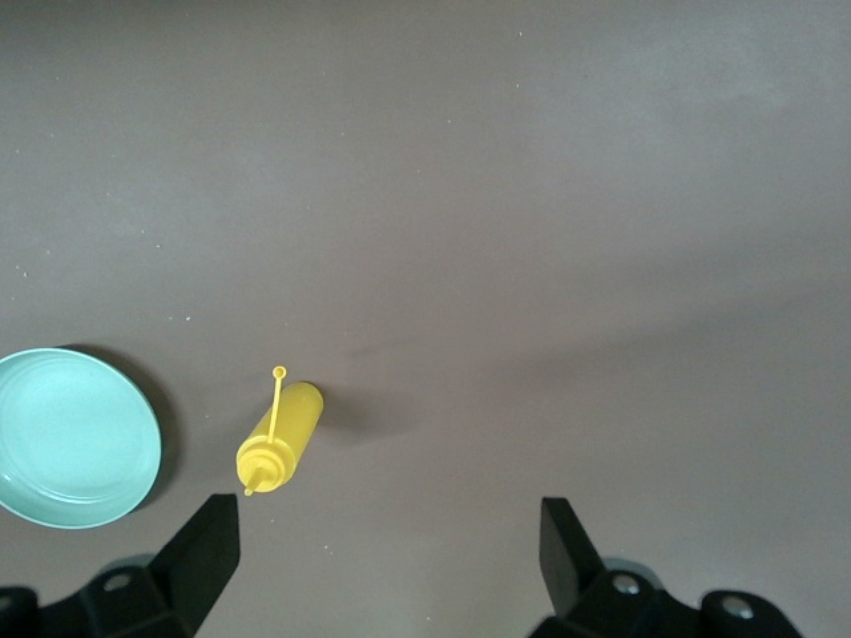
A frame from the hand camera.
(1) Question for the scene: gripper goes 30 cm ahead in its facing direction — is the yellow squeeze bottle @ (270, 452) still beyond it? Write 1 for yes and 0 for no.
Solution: 0
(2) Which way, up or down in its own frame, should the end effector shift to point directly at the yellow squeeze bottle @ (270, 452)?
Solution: down
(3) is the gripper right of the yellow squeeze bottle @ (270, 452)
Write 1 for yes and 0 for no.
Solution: 1
